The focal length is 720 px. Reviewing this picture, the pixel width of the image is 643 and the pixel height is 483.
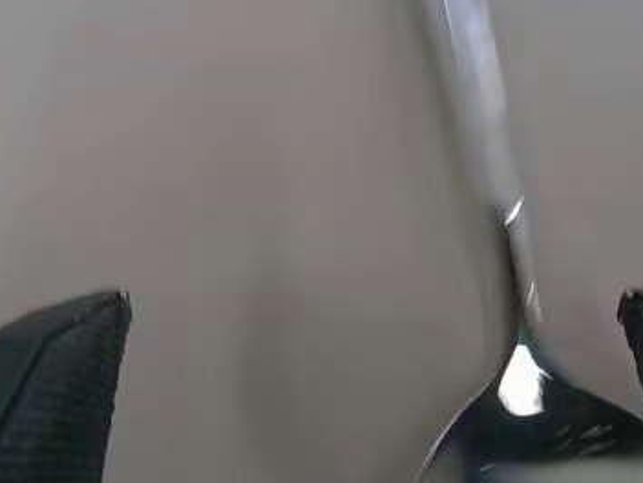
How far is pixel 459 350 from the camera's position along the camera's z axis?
0.371 feet

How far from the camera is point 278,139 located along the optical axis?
0.137 meters

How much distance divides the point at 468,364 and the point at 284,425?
3.0 centimetres

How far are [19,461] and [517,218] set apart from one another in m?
0.084

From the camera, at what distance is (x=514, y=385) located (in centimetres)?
10.8

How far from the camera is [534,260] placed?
116 mm

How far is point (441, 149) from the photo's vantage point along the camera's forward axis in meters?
0.129

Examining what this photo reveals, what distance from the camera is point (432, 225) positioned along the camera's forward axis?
0.407 ft

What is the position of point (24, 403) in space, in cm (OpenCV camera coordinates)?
(-2.7, 1.5, 6.5)

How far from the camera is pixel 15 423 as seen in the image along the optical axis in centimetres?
6.4

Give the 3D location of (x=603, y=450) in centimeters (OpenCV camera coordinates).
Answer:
(4.0, 3.0, 10.2)

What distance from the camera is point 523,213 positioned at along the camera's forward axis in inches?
4.72

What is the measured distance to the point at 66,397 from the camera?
7.6 centimetres

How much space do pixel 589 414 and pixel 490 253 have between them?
0.096ft

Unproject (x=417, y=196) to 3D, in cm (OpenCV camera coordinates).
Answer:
(1.7, -0.7, 12.7)
